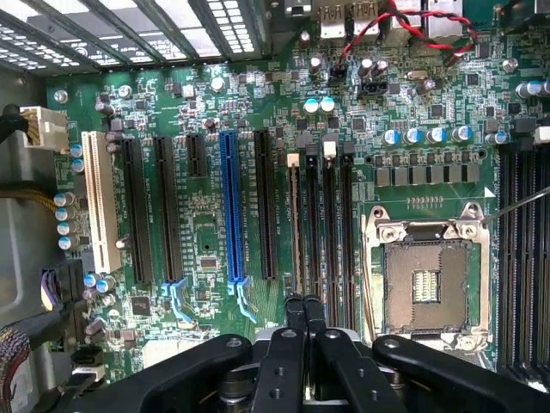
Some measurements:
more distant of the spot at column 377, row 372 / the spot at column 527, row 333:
The spot at column 527, row 333
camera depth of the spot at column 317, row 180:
205 mm
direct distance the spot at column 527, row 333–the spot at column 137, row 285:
246 mm
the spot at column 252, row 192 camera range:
210 mm
